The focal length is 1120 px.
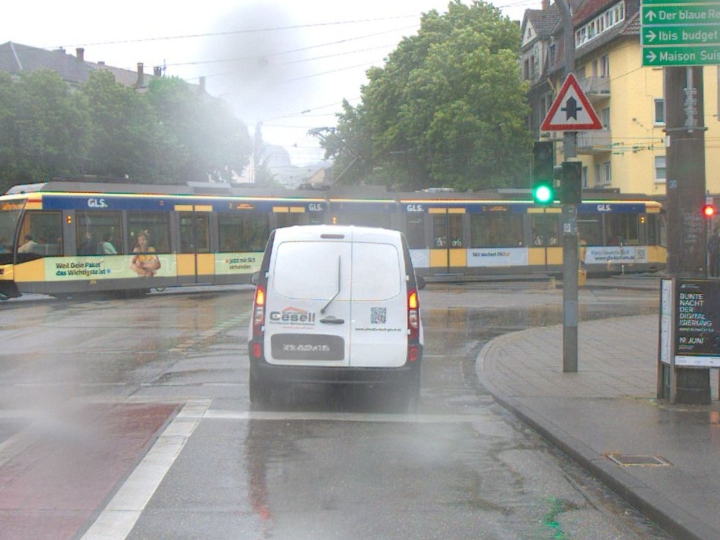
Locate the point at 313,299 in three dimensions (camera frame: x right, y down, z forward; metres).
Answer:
(-0.45, 0.27, 10.69)

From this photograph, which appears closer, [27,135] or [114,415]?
[114,415]

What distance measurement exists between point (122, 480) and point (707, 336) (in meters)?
6.73

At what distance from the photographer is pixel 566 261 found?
145 ft

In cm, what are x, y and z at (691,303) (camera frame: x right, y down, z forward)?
(344, 33, 1166)

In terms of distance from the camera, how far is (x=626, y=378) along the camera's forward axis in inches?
559

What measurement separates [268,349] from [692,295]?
14.6ft

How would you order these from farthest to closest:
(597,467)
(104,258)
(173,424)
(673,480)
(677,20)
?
1. (104,258)
2. (677,20)
3. (173,424)
4. (597,467)
5. (673,480)

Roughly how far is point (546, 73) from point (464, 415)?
3740 mm

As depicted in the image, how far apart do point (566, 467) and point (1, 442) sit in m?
4.41

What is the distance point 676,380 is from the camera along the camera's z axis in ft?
38.3

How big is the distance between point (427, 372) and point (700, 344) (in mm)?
3033

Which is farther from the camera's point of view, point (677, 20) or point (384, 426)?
point (677, 20)

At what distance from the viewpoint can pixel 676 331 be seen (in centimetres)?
1177

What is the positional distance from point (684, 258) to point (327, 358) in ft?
13.0

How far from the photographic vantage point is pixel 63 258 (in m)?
31.6

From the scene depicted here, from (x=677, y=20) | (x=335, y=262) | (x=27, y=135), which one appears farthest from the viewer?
(x=27, y=135)

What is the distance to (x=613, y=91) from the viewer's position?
11.9 metres

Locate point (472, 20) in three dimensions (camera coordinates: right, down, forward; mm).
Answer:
(1201, -2550, 11926)

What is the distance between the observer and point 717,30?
11336 millimetres

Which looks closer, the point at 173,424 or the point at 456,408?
the point at 173,424

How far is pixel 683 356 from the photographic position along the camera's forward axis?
1168cm

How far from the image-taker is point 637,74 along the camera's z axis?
1175 cm
